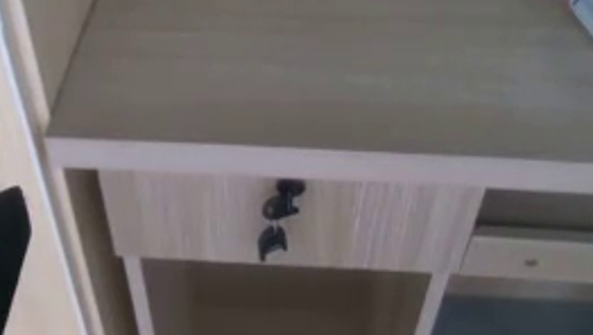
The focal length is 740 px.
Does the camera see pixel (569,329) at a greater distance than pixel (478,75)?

yep

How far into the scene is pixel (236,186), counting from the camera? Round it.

Pixel (236,186) sits about 0.53 m away.

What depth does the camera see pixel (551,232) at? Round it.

Estimated at 0.58 m.

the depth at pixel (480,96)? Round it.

Estimated at 0.54 m.

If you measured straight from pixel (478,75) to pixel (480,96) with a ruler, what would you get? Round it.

roughly 0.02 m

